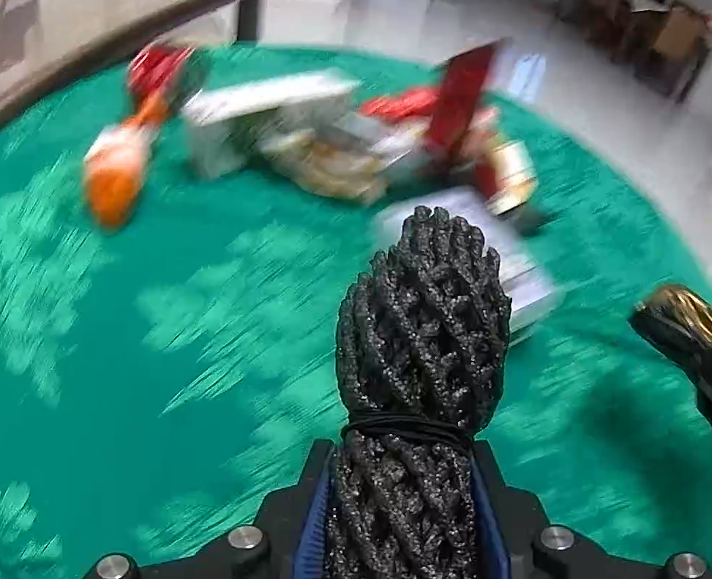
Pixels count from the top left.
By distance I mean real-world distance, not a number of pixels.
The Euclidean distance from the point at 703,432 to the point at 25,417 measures fourteen inches.
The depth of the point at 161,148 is twelve inches.
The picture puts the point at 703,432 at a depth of eight inches.
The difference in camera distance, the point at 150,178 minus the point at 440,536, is eight inches.
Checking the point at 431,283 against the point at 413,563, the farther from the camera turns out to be the point at 431,283.
